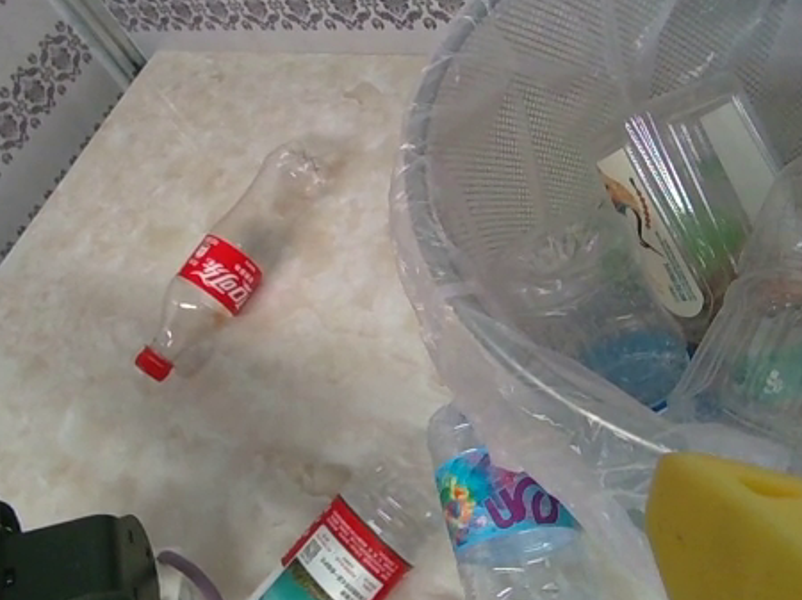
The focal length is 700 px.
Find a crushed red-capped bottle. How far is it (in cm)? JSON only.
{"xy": [216, 283], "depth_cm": 58.9}
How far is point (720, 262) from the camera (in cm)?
29.5
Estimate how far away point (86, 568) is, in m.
0.30
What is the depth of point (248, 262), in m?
0.60
